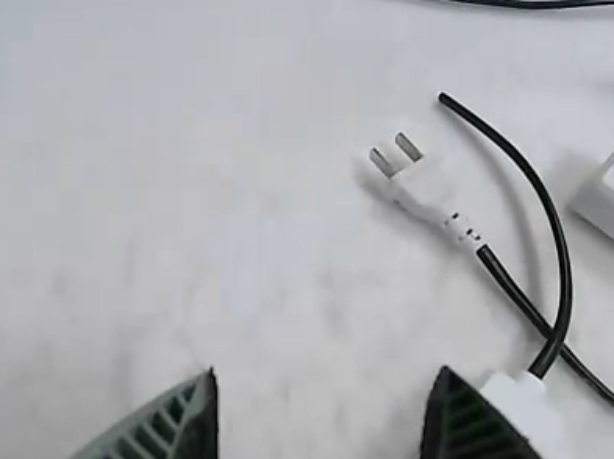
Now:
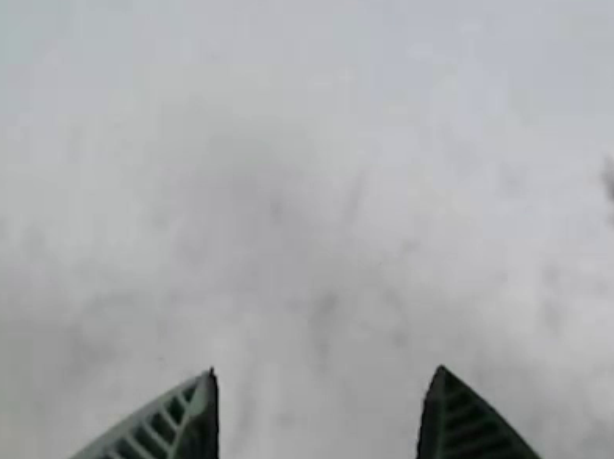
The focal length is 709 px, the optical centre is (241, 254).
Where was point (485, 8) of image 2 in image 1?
[217, 53]
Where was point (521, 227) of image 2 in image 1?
[290, 240]
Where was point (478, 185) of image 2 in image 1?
[244, 212]
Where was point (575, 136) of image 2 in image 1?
[321, 147]
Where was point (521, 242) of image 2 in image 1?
[293, 254]
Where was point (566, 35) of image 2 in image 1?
[294, 59]
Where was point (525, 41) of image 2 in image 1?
[259, 73]
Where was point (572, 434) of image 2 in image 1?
[375, 417]
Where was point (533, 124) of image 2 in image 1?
[282, 145]
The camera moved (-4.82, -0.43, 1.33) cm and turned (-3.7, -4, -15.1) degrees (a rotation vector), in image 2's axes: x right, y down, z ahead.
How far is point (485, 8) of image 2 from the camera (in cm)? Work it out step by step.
In image 1: (217, 53)
Lens distortion: small
With the camera's turn undone = (217, 53) rotated by (3.7, 4, 15.1) degrees = (327, 10)
Shift in x = 327 − 485 = -158 px
Pixels from centre = 327 − 241 = 86 px
Depth = (focal length × move right − pixels from centre × move ahead) / shift = (709 × (-4.82) − 86 × 1.33) / (-158) = (-3417.38 − 114.38) / (-158) = -3531.76 / (-158) = 22.4 cm
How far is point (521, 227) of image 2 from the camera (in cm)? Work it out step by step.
In image 1: (290, 240)
Lens distortion: small
With the camera's turn undone = (290, 240) rotated by (3.7, 4, 15.1) degrees = (348, 214)
Shift in x = 348 − 521 = -173 px
Pixels from centre = 348 − 241 = 107 px
Depth = (focal length × move right − pixels from centre × move ahead) / shift = (709 × (-4.82) − 107 × 1.33) / (-173) = (-3417.38 − 142.31) / (-173) = -3559.69 / (-173) = 20.6 cm
